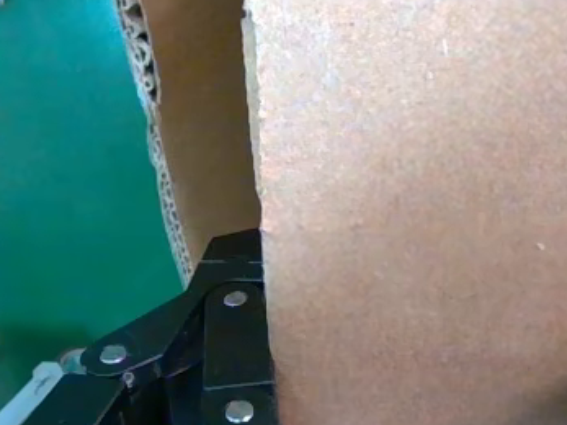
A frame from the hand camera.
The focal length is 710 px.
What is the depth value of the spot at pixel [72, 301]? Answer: 57.1 in from the camera.
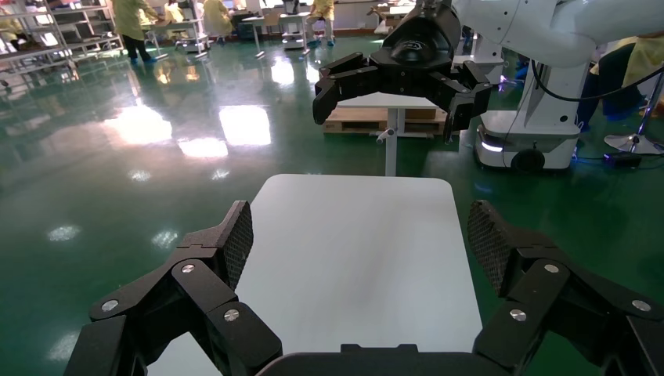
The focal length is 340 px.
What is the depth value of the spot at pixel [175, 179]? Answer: 97.8 in from the camera.
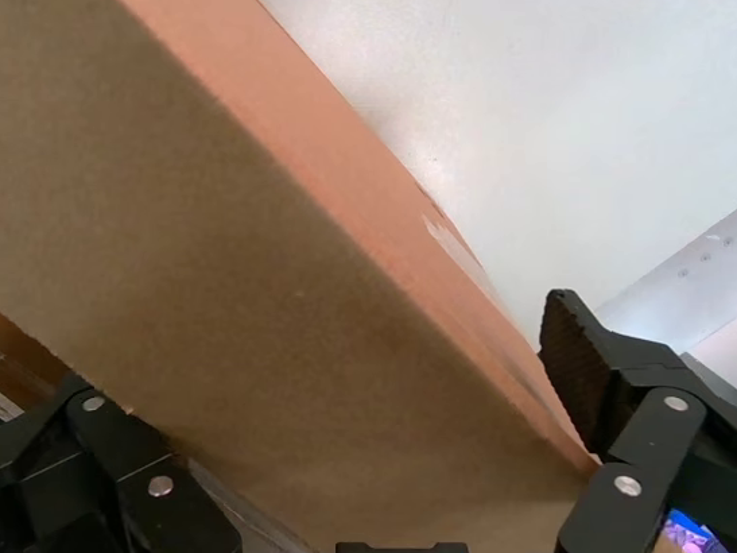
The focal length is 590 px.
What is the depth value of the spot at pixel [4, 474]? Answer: 3.6 in from the camera.
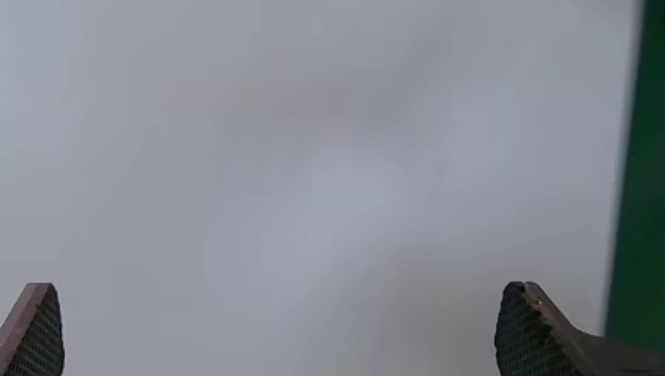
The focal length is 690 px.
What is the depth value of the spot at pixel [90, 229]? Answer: 18.5 in from the camera.
